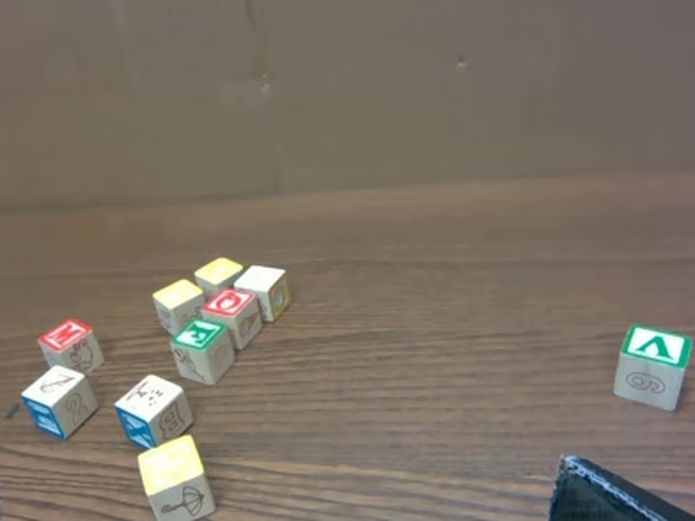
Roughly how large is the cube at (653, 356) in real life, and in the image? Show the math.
Physical span: about 4.1 cm
Edges: (642, 403), (661, 329)
Span in the image = sqrt((661 - 642)^2 + (403 - 329)^2) = 76 px
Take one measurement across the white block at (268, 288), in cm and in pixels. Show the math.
Physical span: about 4.1 cm
Edges: (249, 267), (285, 307)
Span in the image = sqrt((285 - 249)^2 + (307 - 267)^2) = 54 px
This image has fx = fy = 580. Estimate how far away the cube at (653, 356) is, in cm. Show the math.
Distance = focal length * physical span / span in the image = 580 * 4.1 / 76 = 31.3 cm
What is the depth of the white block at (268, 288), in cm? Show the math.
Distance = focal length * physical span / span in the image = 580 * 4.1 / 54 = 44.0 cm
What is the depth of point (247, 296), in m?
0.416
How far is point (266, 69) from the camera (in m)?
0.581
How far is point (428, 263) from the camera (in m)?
0.469
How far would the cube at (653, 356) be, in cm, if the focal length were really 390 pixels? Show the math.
Distance = focal length * physical span / span in the image = 390 * 4.1 / 76 = 21.0 cm
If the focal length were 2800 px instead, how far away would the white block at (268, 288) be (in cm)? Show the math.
Distance = focal length * physical span / span in the image = 2800 * 4.1 / 54 = 212.6 cm
